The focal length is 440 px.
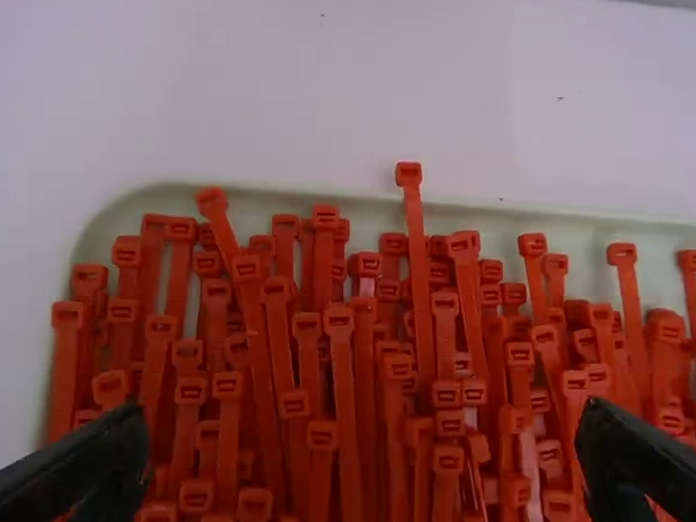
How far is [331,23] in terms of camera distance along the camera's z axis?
194mm

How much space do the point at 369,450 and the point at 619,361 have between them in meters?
0.093

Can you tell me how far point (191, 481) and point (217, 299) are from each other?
5.5 cm

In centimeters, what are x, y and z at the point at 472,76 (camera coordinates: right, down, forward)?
(5.5, -8.3, 19.5)

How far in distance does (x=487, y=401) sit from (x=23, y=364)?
0.497 ft

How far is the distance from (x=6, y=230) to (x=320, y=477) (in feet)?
0.444

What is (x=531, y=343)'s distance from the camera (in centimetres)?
14.6

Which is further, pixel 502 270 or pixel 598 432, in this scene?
pixel 502 270

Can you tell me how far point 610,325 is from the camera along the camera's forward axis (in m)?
0.150

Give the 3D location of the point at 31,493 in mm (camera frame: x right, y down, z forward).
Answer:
(-45, 33, 63)

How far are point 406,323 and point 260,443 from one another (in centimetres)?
6.0

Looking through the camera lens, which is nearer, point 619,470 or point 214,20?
point 619,470

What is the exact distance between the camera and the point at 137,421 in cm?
9.0

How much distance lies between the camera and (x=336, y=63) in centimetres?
18.8

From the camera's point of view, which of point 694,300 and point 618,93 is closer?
point 694,300

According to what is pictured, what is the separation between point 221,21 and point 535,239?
156 mm

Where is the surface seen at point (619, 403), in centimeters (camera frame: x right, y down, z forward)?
(9.2, 4.8, 14.5)

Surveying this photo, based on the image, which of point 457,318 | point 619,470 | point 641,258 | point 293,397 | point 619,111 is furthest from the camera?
point 619,111

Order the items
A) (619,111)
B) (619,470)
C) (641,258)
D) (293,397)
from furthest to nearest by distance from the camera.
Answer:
(619,111) > (641,258) > (293,397) > (619,470)

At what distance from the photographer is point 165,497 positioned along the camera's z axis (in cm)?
12.6

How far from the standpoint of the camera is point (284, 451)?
13.4 centimetres

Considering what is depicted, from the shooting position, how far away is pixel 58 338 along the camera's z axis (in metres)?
0.134

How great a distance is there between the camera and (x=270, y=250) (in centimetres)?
15.6
